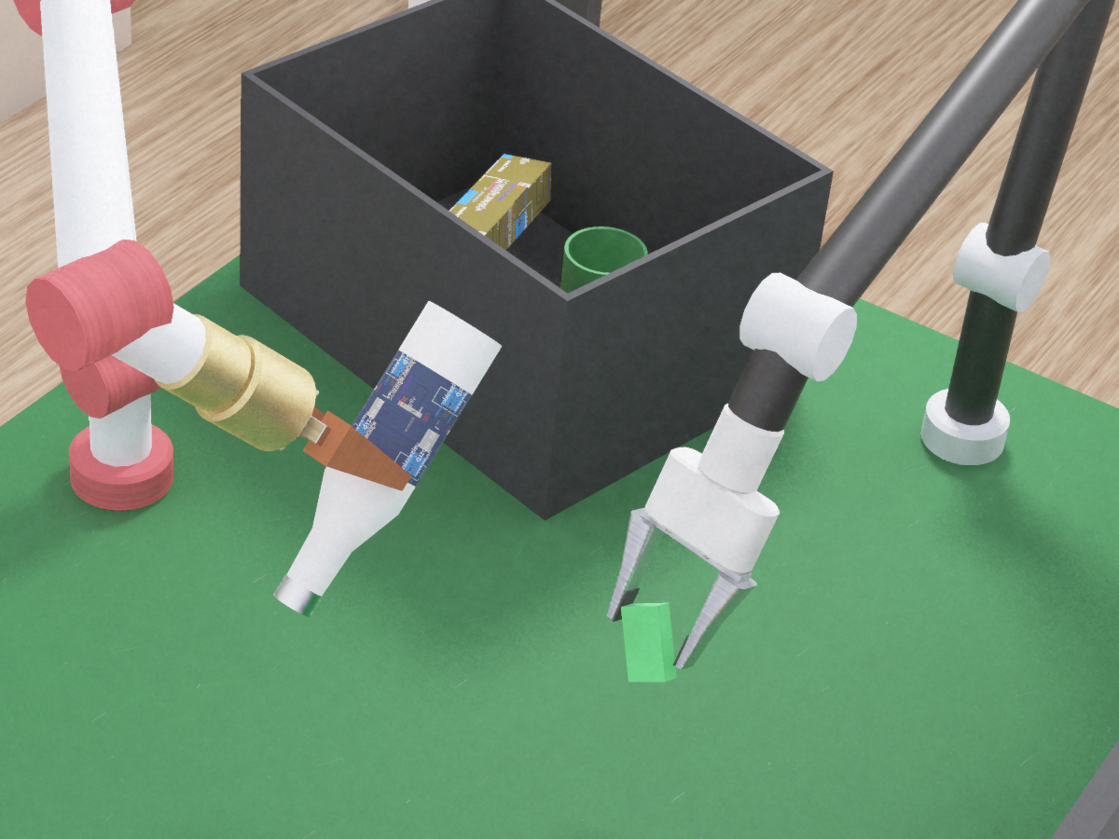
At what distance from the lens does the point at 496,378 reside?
2087mm

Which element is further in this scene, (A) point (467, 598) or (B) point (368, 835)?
(A) point (467, 598)

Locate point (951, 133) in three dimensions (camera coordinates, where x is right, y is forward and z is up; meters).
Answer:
(0.275, 1.837, 0.200)

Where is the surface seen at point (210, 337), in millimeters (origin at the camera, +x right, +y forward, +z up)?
(-223, 1677, 52)

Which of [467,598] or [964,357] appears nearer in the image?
[467,598]

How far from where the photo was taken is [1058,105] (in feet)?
6.672

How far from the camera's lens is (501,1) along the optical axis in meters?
2.367

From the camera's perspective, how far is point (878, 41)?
4.091 m

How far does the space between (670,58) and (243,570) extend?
6.931ft

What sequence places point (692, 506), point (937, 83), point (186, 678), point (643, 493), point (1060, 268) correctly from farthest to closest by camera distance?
point (937, 83) > point (1060, 268) > point (643, 493) > point (186, 678) > point (692, 506)

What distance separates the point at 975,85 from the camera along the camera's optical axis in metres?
1.862

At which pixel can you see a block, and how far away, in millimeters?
(648, 642), 1841 millimeters

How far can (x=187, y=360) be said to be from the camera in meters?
1.666

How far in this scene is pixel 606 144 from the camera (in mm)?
2341

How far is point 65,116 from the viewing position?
5.663 ft

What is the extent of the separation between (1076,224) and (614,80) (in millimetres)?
1591

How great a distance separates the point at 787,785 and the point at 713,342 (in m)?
0.414

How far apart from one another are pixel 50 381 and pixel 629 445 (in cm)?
132.0
